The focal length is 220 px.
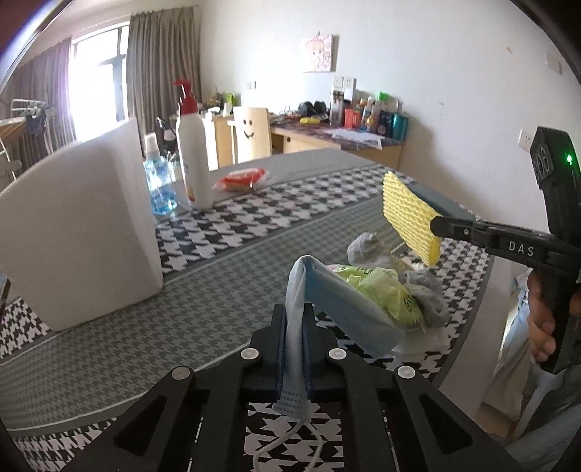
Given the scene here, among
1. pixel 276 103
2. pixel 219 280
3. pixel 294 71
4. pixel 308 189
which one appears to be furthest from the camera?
pixel 276 103

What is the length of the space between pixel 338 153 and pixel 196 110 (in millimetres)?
457

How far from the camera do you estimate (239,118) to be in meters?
1.081

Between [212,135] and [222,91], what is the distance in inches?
49.94

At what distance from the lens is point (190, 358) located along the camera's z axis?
148 millimetres

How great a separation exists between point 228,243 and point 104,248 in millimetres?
146

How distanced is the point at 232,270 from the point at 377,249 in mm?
148

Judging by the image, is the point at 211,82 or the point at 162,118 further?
the point at 162,118

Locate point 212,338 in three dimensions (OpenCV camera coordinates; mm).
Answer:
(-64, 69, 164)

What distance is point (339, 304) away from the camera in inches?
4.95

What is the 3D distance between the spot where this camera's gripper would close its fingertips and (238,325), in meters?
0.068

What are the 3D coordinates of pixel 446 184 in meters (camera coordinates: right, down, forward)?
(0.794, -0.355, 0.912)

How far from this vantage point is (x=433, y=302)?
13.6 centimetres

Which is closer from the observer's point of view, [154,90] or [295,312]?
[295,312]

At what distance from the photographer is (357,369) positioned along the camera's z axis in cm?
6.9

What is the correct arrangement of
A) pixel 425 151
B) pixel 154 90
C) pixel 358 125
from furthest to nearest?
pixel 154 90
pixel 358 125
pixel 425 151

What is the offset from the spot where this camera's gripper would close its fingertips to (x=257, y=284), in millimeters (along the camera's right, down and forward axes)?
(-33, -5, 81)

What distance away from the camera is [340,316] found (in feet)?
0.422

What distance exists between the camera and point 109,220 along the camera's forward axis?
0.414 feet

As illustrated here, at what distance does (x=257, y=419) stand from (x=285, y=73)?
199.6 cm

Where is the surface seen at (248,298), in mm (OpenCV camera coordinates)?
(-39, 41, 198)

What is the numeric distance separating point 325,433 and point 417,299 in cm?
11.2

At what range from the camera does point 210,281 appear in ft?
0.694

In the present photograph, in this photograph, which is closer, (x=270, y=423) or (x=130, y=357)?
(x=270, y=423)

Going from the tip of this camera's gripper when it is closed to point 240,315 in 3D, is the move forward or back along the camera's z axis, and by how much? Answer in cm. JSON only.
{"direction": "forward", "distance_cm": 5.3}

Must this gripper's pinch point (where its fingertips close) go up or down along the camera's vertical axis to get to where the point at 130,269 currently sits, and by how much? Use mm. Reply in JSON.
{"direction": "up", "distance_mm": 20}

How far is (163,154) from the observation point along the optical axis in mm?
2461
